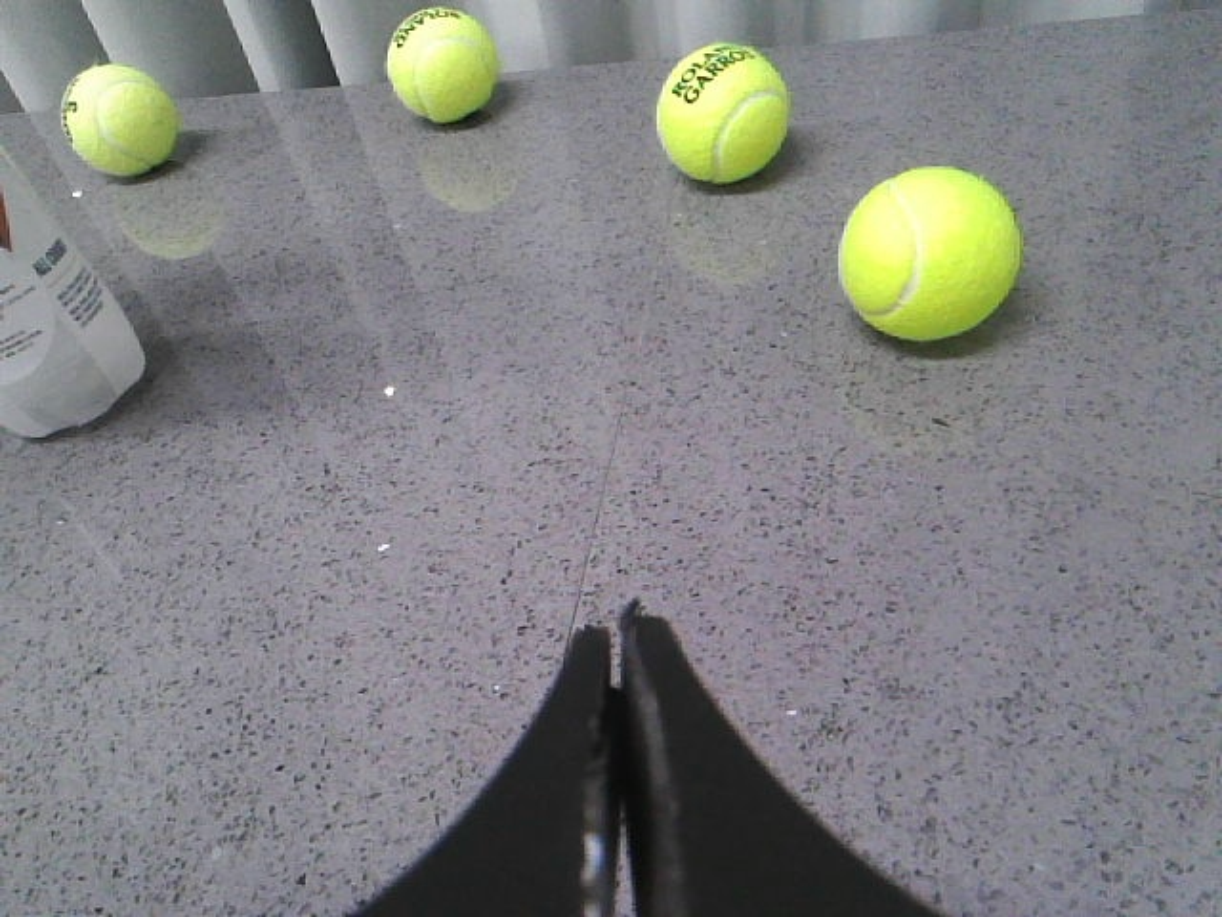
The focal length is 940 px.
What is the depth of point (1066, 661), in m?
0.277
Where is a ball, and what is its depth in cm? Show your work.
Pixel: (930, 243)
Opposite edges: (892, 177), (967, 328)
Size in the image = sqrt((967 - 892)**2 + (328 - 177)**2) = 169 px
Physical size ~ 6.5 cm
Distance from the camera = focal length * physical size / size in the image = 940 * 6.5 / 169 = 36.2 cm
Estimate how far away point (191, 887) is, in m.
0.269
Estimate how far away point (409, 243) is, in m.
0.510
